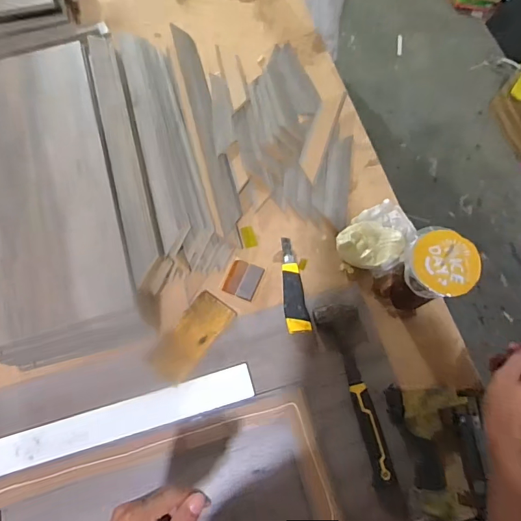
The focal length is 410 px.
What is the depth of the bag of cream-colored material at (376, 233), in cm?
73.9
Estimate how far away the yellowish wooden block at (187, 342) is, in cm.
69.0
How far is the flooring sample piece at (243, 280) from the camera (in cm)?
73.8
